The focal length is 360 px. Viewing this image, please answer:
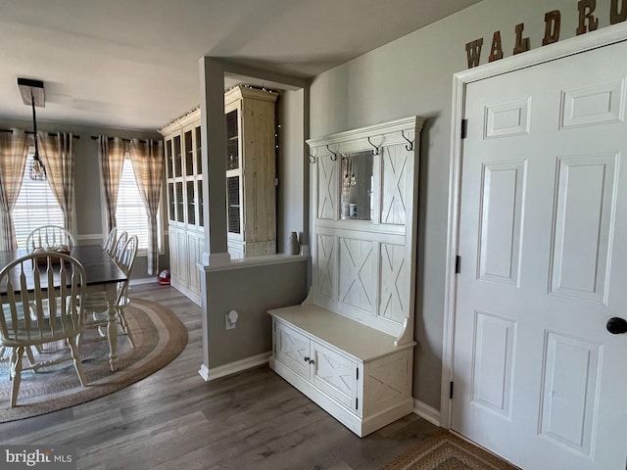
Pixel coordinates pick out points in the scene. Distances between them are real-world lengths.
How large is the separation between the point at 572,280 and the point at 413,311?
3.09 ft

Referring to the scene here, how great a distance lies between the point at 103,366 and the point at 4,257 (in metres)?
1.64

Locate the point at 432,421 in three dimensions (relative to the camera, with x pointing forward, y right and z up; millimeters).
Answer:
(2309, 763, -1196)

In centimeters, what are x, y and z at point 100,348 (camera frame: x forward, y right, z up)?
(343, -203, -108)

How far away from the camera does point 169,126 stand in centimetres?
519

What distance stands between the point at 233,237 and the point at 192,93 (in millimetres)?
1518

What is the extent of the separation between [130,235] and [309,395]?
4.45m

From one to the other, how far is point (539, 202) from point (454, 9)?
1178mm

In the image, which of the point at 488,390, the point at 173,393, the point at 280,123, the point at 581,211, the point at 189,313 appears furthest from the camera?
the point at 189,313

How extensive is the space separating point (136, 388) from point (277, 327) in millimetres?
1148

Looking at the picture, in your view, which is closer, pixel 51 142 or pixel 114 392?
pixel 114 392

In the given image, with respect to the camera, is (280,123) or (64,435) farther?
(280,123)

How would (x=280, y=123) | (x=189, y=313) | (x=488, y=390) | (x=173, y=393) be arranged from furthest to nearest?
(x=189, y=313) > (x=280, y=123) > (x=173, y=393) > (x=488, y=390)

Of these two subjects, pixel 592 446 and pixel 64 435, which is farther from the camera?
pixel 64 435

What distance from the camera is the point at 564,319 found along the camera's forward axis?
1722mm

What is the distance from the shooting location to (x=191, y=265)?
495 cm

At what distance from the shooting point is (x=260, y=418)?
235 centimetres

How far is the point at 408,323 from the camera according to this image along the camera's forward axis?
2354 millimetres

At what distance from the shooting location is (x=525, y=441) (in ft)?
6.20

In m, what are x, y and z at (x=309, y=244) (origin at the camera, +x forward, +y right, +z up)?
(3.32, -0.04, -0.09)

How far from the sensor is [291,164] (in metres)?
3.44

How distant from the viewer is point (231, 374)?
2938mm

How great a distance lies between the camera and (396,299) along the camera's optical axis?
247 centimetres
